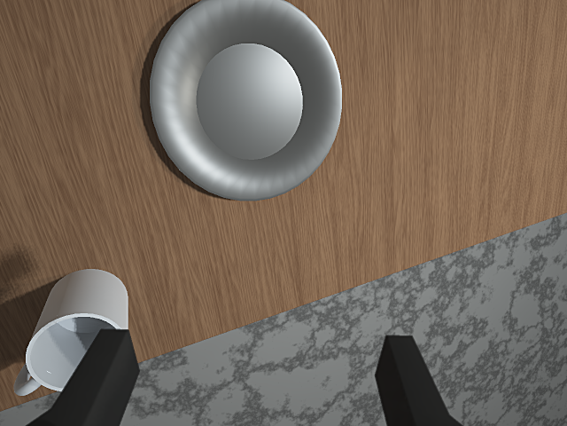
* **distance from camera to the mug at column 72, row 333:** 367 mm.
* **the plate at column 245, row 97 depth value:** 372 mm.
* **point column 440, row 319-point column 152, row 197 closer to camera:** Point column 152, row 197.
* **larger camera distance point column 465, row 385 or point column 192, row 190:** Point column 465, row 385.
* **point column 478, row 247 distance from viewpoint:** 1552 mm.
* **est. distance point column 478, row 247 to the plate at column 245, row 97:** 1497 mm.
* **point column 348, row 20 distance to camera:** 396 mm.
